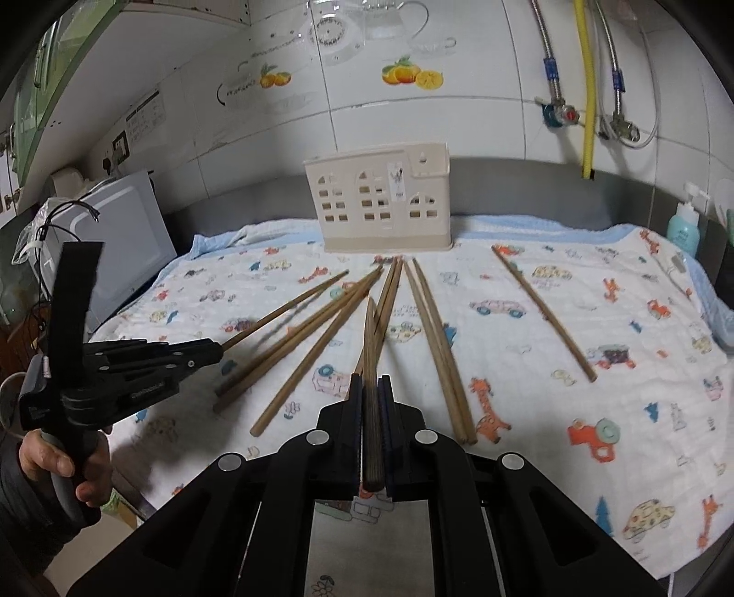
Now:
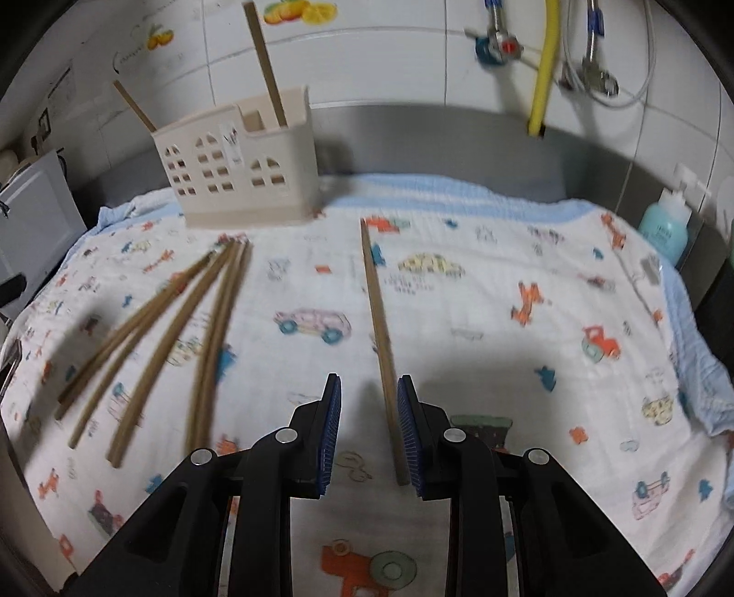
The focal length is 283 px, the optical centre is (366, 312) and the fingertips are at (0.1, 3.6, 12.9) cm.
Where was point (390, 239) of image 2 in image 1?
[517, 259]
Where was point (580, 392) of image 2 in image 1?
[655, 333]
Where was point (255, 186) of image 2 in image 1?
[411, 217]
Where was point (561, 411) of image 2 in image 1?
[649, 342]
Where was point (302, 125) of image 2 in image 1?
[448, 172]
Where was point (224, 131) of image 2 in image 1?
[391, 169]
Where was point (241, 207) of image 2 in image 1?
[392, 234]
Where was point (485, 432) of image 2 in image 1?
[618, 353]
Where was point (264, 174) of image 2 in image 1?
[421, 208]
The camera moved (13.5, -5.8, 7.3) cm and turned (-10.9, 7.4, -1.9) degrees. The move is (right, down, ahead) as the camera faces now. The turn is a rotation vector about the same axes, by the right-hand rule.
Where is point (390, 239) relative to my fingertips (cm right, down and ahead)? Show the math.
Match in image 1: (517, 259)
Lens distortion: too large to triangulate
Depth by eye: about 25.6 cm
Right of the camera = (x - centre x) * depth / focal length = (390 - 366) * 25.6 / 283 = 2.2 cm
Down from the camera = (y - centre y) * depth / focal length = (239 - 312) * 25.6 / 283 = -6.6 cm
Offset = (right, down, depth) - fingertips = (2.2, -6.6, 25.6) - (0.1, 3.6, 12.9) = (2.1, -10.2, 12.7) cm
Between the fingers? no
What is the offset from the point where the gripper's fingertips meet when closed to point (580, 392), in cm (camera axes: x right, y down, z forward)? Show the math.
Match in image 1: (655, 333)
Lens distortion: significant, but it mostly cancels in the depth
Without the rotation = (655, 333) rotated by (10.9, -7.4, 1.9) degrees = (589, 288)
Shift in y = 288 - 392 = -104 px
Pixels from centre = 288 - 312 = -24 px
Depth = (focal length * move down - pixels from centre * move ahead) / shift = (283 * (-5.8) - (-24) * 7.3) / (-104) = (-1641.4 - (-175.2)) / (-104) = -1466.2 / (-104) = 14.1 cm
Right of the camera: about 14.0 cm
Down from the camera: about 5.2 cm
Offset = (right, down, depth) - fingertips = (14.0, 5.2, 14.1) - (0.1, 3.6, 12.9) = (13.9, 1.6, 1.2) cm
Between the fingers? no
